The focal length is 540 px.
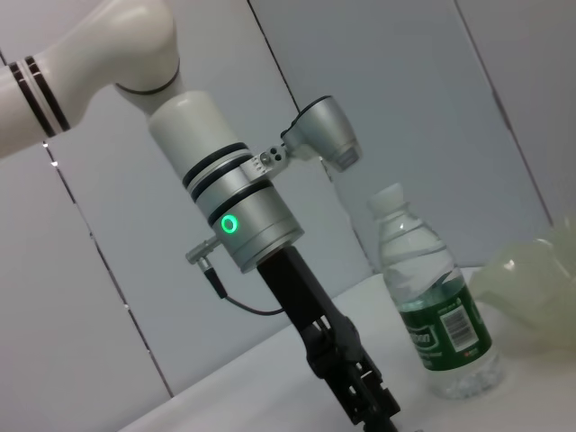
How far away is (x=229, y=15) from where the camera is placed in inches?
36.57

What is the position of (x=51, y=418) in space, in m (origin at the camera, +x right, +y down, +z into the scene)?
(-0.337, 0.279, 0.765)

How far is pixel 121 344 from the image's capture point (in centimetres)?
81.1

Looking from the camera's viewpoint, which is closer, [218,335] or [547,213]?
[547,213]

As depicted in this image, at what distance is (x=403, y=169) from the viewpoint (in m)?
0.792

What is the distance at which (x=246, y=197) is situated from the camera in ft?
1.277

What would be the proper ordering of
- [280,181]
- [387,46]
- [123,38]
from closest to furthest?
[123,38], [387,46], [280,181]

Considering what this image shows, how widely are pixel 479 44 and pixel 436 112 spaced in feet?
0.363

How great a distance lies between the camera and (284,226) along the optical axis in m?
0.394

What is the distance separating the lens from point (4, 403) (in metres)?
0.745

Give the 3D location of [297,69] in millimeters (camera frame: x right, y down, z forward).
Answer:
(5, -246, 909)

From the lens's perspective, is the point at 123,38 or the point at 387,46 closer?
the point at 123,38

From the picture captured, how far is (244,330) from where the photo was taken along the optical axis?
880mm

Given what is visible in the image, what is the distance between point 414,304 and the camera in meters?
0.427

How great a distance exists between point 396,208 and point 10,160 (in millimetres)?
608

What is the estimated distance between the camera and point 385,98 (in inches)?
29.89

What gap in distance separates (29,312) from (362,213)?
21.03 inches

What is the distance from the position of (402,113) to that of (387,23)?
0.390 ft

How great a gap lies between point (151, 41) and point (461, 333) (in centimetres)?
31.5

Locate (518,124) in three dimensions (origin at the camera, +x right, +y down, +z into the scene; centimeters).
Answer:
(24.5, -10.1, 59.9)

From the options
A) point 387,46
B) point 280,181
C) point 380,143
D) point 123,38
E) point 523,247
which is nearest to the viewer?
point 123,38

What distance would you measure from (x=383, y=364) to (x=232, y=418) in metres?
0.187
